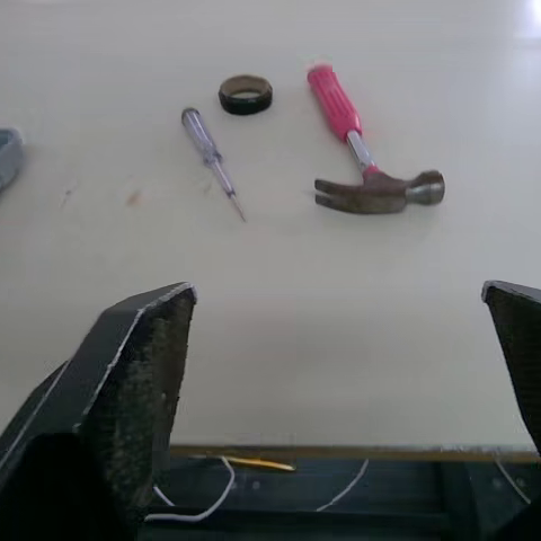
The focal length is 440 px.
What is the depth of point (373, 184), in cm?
25.0
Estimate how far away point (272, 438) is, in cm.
15.5
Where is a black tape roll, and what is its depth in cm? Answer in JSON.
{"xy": [234, 104], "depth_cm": 32.9}
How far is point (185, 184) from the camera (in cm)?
27.0
